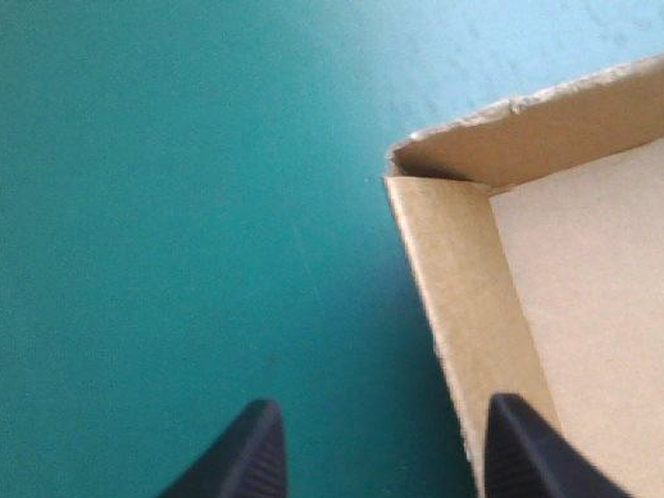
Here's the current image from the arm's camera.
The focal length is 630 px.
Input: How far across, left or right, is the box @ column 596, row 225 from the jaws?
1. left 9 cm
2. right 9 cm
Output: 2
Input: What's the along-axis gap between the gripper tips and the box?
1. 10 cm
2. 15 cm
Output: 2
